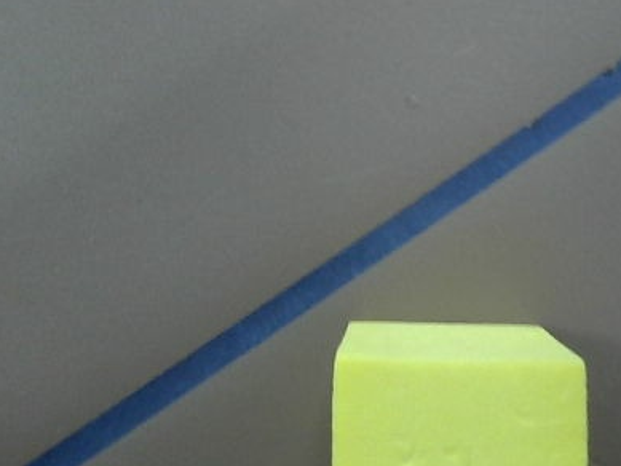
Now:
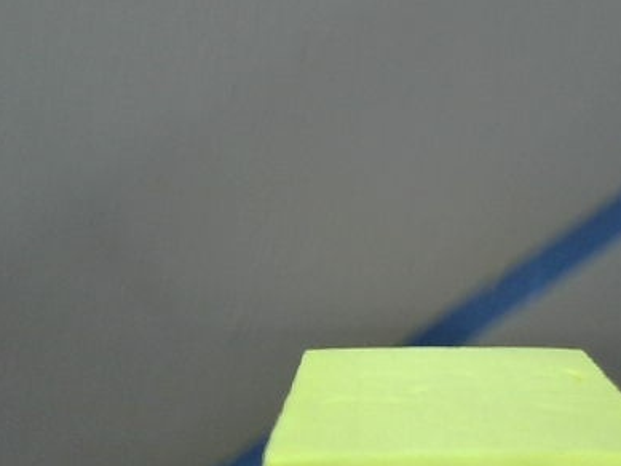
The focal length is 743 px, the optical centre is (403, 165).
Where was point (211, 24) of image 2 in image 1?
out of view
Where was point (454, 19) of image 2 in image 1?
out of view
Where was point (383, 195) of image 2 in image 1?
[516, 26]
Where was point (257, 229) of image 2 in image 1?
[420, 53]
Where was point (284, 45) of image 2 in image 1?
out of view
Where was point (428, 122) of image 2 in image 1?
out of view
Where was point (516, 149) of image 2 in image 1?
out of view
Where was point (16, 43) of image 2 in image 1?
out of view
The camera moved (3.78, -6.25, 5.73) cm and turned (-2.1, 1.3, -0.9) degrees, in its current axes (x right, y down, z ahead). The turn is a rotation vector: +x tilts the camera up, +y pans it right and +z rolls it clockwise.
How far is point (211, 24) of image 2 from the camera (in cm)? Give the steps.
Match in image 1: out of view, so can't triangulate
Depth by eye ~ 19.0 cm
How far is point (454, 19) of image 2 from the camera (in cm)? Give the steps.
Match in image 1: out of view, so can't triangulate
Depth by eye ~ 19.2 cm
